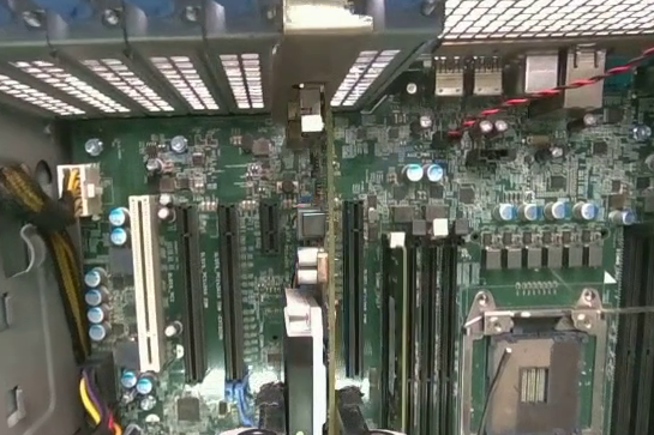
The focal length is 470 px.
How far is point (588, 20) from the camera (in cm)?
17.5
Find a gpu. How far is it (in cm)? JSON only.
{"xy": [307, 363], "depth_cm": 13.0}
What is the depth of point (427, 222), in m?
0.223
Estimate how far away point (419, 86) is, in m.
0.224
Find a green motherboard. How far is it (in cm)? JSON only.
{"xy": [223, 182], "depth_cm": 23.4}
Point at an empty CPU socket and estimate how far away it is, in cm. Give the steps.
Location: (532, 381)
Edge pixels: (461, 365), (603, 367)
Size in the image = sqrt((603 - 461)^2 + (367 - 365)^2) = 142 px
Actual size: about 7.7 cm
Depth = focal length * actual size / size in the image = 470 * 7.7 / 142 = 25.5 cm
